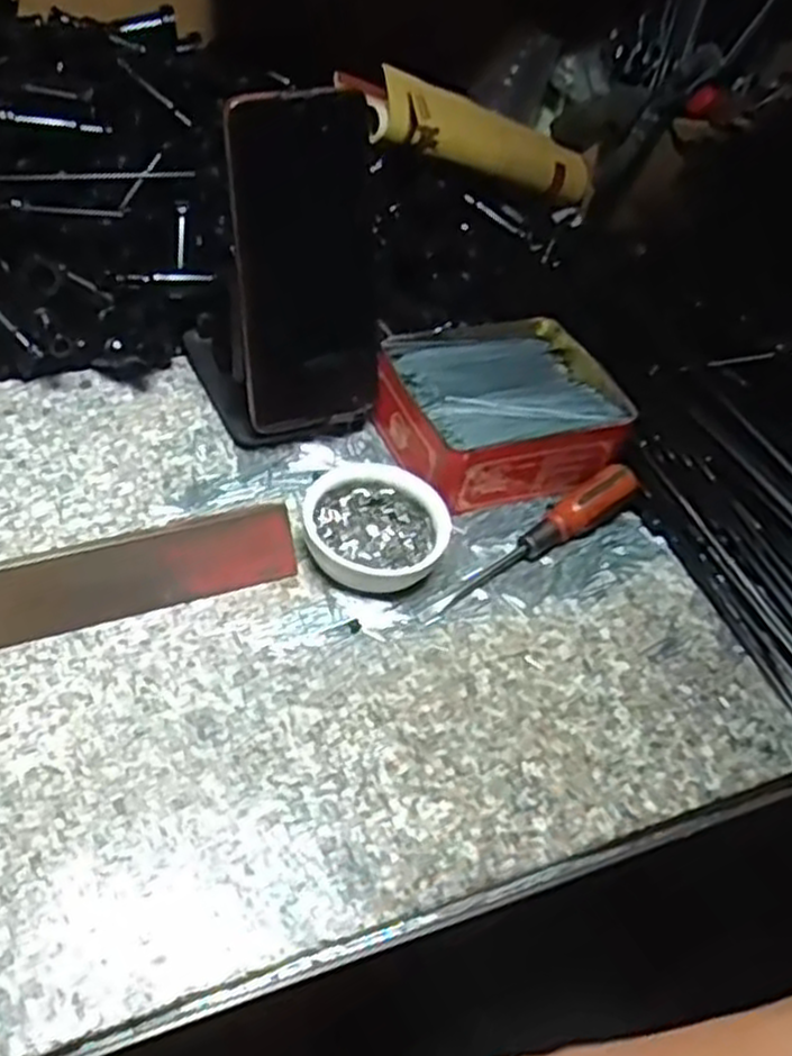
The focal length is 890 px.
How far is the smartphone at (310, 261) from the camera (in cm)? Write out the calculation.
Edge pixels: (295, 92), (321, 426)
True size parallel to the image plane ≈ 17.4 cm
Size in pixels = sqrt((321 - 295)^2 + (426 - 92)^2) = 335 px
Distance from the camera = focal length * true size / size in pixels = 890 * 17.4 / 335 = 46.2 cm
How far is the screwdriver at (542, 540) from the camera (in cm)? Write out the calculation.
Edge pixels: (424, 621), (634, 474)
True size parallel to the image plane ≈ 13.2 cm
Size in pixels = sqrt((634 - 424)^2 + (621 - 474)^2) = 256 px
Distance from the camera = focal length * true size / size in pixels = 890 * 13.2 / 256 = 45.9 cm
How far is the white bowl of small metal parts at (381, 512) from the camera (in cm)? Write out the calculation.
Edge pixels: (302, 528), (452, 528)
True size parallel to the image plane ≈ 7.5 cm
Size in pixels = 452 - 302 = 150 px
Distance from the camera = focal length * true size / size in pixels = 890 * 7.5 / 150 = 44.5 cm
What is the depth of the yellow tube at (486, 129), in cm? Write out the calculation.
Edge pixels: (386, 102), (591, 188)
True size parallel to the image plane ≈ 16.4 cm
Size in pixels = sqrt((591 - 386)^2 + (188 - 102)^2) = 222 px
Distance from the camera = focal length * true size / size in pixels = 890 * 16.4 / 222 = 65.7 cm
